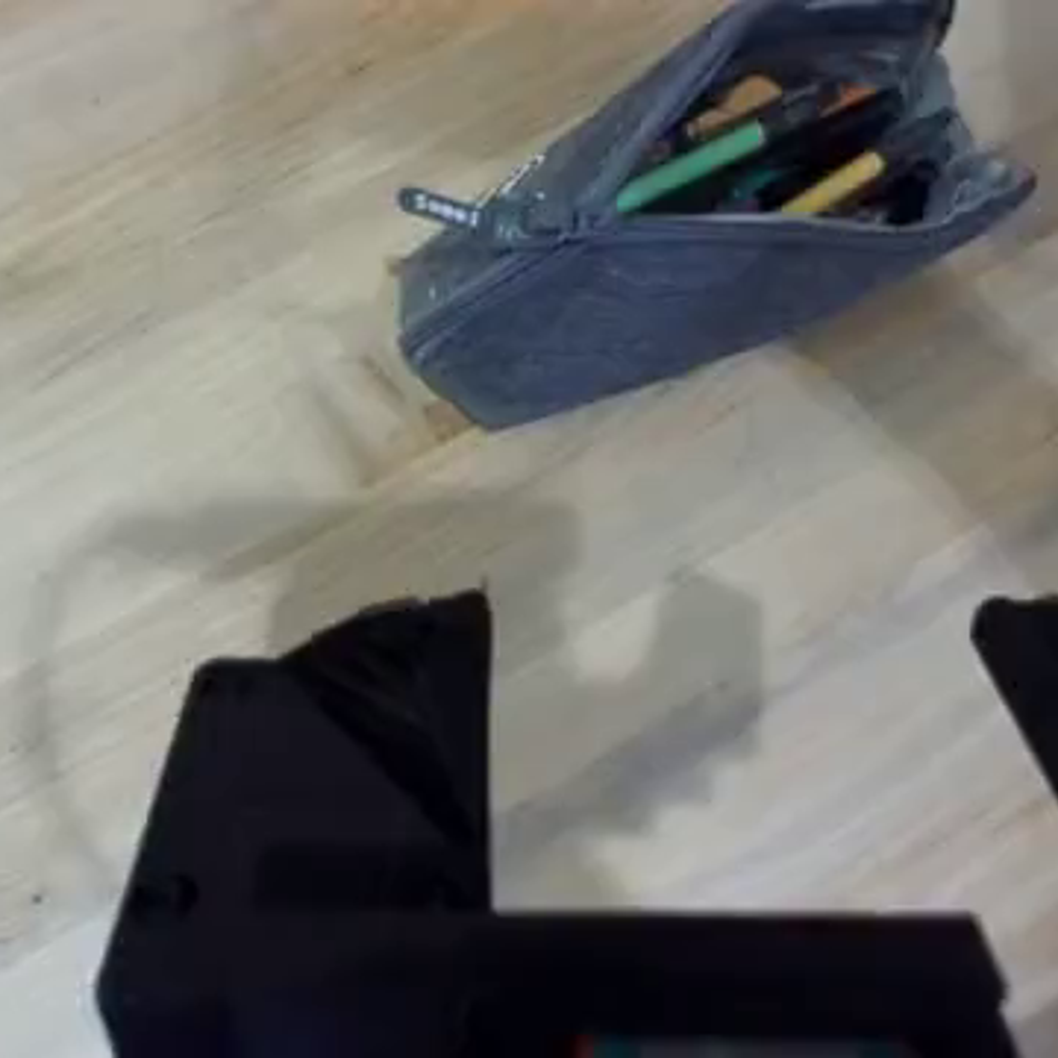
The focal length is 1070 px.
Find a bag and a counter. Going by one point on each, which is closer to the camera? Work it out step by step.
Bag: pixel (692, 218), depth ~ 34.3 cm
Counter: pixel (1, 239), depth ~ 40.1 cm
Depths: 34.3 < 40.1
Closer to the camera: bag
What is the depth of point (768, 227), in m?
0.344
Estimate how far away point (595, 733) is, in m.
0.420
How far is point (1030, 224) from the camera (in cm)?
45.8
